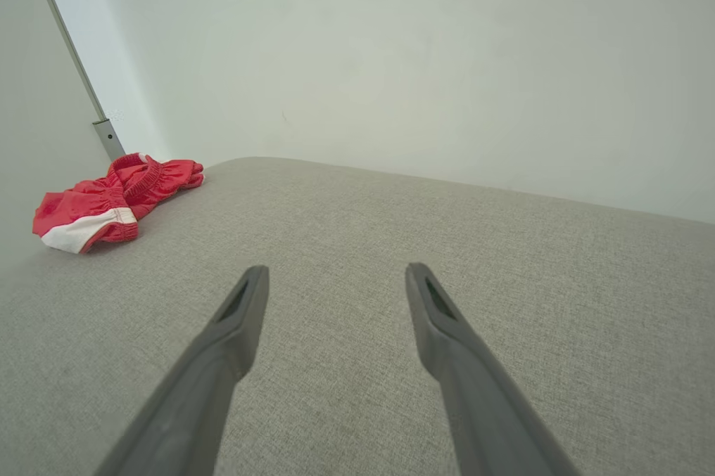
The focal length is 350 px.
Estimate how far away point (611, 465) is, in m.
0.143
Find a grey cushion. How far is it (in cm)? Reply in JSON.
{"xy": [628, 306], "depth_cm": 20.6}
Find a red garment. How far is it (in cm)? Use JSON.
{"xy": [91, 213], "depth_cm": 35.8}
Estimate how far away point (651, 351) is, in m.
0.180
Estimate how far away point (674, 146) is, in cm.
39.3
